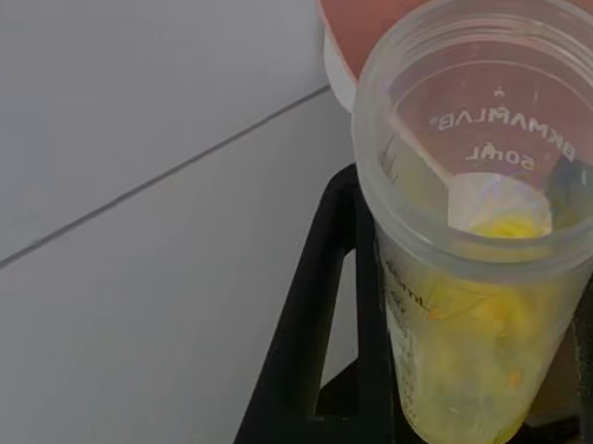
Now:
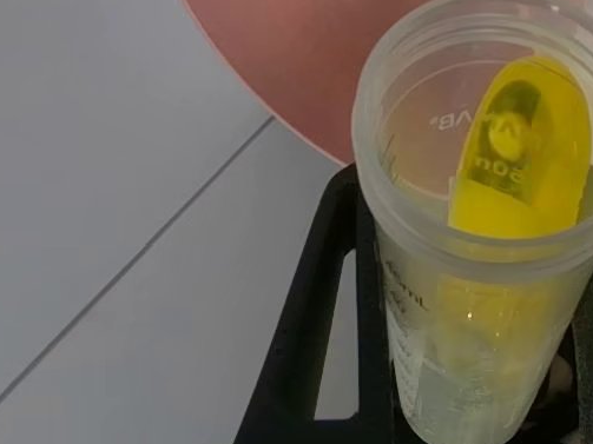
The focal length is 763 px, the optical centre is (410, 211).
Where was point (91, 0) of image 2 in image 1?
out of view
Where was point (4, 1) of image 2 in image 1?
out of view
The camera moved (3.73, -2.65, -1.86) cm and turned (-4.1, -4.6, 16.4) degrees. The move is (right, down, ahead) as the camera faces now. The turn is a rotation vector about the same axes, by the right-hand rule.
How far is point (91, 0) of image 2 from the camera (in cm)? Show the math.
Match in image 1: out of view, so can't triangulate
Depth ≈ 31.6 cm
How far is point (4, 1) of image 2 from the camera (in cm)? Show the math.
Match in image 1: out of view, so can't triangulate
Depth ≈ 28.5 cm
